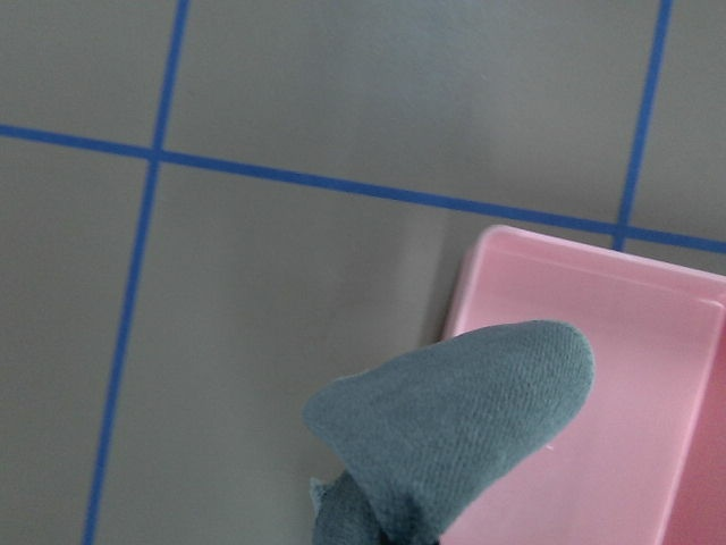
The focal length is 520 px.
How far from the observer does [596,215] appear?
44.6cm

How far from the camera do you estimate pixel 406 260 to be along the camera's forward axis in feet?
1.480

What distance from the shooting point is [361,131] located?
1.469ft

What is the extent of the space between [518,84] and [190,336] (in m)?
0.355

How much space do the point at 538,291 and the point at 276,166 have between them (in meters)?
0.248

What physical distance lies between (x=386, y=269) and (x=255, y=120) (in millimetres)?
170

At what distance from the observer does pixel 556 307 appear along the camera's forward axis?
1.463 feet

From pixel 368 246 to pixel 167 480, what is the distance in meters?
0.273

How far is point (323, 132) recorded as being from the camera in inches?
17.67

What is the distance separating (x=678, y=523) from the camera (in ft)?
1.467

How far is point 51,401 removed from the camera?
1.524 ft

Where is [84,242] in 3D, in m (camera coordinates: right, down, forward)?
(-0.245, -0.025, 0.458)

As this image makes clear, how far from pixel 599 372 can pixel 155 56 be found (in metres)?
0.467

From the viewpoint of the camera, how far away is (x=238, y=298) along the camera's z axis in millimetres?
456

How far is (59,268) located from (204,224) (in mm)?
135

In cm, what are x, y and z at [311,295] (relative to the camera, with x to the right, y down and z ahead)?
(-4.6, 2.2, 45.4)

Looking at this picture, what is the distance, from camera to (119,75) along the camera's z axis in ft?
1.483

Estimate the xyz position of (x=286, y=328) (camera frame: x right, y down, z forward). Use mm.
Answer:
(-68, 50, 456)
